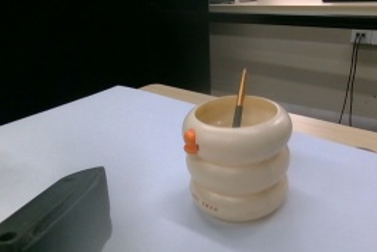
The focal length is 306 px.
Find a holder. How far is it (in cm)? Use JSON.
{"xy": [237, 158], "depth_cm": 25.5}
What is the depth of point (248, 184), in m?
0.270
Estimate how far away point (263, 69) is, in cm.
165.1
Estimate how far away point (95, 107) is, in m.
0.591
